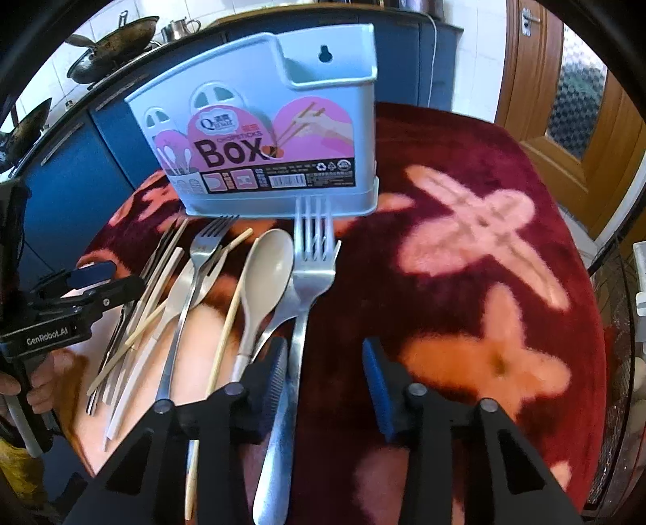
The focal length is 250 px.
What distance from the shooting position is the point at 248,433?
0.215ft

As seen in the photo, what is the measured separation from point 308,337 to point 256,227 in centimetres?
10.1

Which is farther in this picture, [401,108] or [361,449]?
[401,108]

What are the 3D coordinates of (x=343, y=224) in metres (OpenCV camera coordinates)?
(0.014, -0.040, 0.175)

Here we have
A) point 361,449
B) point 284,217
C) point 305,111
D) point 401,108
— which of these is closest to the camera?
point 361,449

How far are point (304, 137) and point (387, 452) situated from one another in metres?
0.178

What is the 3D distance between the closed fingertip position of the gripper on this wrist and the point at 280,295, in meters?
0.039

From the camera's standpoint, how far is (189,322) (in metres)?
0.141

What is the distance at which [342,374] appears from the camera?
0.381ft

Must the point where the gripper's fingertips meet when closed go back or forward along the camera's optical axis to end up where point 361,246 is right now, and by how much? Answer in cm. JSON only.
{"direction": "forward", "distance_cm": 3.1}

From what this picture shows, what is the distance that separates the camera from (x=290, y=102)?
0.114 m

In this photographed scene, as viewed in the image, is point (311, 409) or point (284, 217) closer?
point (311, 409)

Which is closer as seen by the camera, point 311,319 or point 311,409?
point 311,409

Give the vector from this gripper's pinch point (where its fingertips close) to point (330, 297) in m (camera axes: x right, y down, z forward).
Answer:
(0.003, -0.026, 0.012)

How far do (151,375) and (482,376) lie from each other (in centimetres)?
19.4

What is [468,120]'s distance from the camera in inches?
11.09

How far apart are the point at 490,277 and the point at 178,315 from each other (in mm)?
205

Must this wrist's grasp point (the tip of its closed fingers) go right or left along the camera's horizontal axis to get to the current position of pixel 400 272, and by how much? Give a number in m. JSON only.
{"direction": "right", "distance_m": 0.045}

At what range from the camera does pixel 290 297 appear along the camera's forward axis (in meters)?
0.140

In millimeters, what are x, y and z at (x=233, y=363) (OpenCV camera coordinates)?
(-49, 46, 125)

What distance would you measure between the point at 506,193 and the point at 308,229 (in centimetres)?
19.6

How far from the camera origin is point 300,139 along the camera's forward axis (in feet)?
0.445

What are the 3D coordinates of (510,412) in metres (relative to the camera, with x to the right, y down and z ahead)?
(0.097, 0.069, 0.087)

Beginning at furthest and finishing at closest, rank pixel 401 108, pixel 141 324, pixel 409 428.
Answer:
pixel 401 108, pixel 141 324, pixel 409 428

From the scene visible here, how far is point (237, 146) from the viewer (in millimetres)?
142

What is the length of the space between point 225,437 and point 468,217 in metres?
0.205

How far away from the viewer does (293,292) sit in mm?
141
